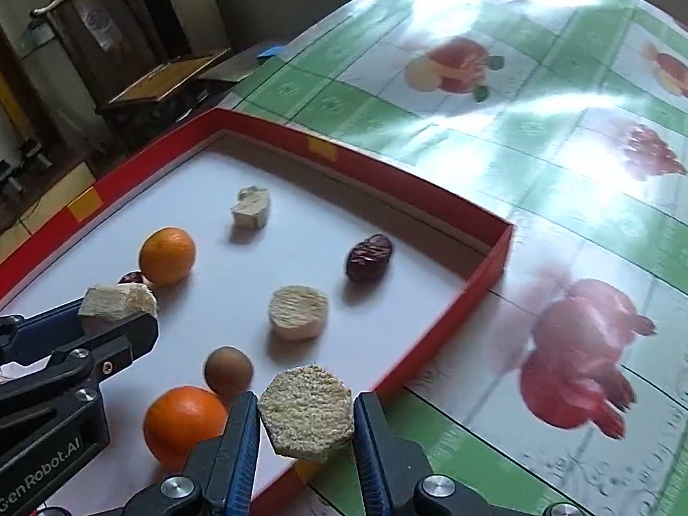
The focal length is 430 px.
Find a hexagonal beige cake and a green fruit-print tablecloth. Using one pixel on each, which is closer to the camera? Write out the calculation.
Hexagonal beige cake: pixel (307, 417), depth ≈ 11.4 cm
Green fruit-print tablecloth: pixel (640, 196), depth ≈ 21.0 cm
Depths: 11.4 < 21.0
Closer to the camera: hexagonal beige cake
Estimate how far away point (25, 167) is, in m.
1.534
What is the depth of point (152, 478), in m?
0.172
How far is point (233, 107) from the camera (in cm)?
36.6
